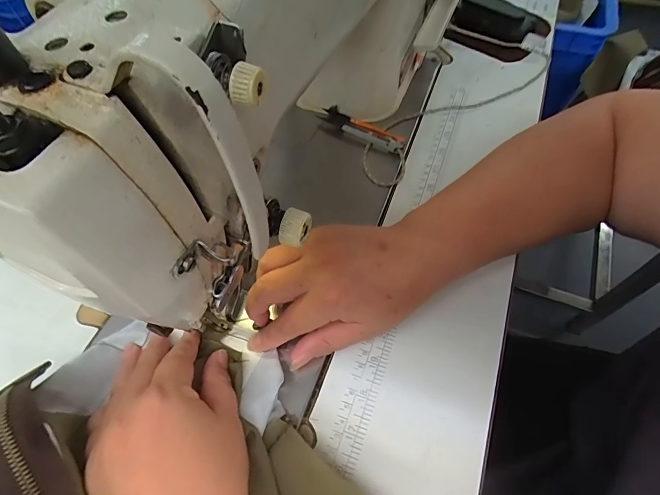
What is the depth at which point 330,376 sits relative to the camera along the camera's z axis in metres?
0.290

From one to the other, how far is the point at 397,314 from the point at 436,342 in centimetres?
5.7

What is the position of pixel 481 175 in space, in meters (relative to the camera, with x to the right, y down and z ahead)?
(0.119, -0.056, 0.307)

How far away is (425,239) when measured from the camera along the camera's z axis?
275 millimetres

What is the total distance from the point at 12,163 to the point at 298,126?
0.327 meters

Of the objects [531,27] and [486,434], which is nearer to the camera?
[486,434]

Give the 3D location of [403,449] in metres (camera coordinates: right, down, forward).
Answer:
(0.049, 0.135, 0.262)

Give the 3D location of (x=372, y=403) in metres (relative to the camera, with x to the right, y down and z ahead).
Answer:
(0.030, 0.111, 0.277)

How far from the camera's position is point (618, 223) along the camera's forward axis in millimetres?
319

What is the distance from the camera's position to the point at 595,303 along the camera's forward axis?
91.1 cm

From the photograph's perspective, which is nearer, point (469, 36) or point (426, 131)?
point (426, 131)

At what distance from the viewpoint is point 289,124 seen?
41.1cm

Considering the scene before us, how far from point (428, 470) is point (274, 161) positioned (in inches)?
12.63

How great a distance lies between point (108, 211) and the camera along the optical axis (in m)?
0.127

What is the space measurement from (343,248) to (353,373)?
94mm

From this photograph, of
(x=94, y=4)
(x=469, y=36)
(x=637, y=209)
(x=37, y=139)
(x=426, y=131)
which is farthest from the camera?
(x=469, y=36)

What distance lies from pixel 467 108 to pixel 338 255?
0.268 m

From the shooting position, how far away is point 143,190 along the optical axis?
137 millimetres

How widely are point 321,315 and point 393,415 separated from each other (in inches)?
3.48

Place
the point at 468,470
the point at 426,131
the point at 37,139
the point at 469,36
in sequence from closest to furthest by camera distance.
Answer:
the point at 37,139, the point at 468,470, the point at 426,131, the point at 469,36

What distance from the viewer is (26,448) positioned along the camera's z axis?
20.5 cm

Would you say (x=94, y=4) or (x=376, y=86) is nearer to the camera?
(x=94, y=4)

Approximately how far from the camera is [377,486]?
9.91 inches
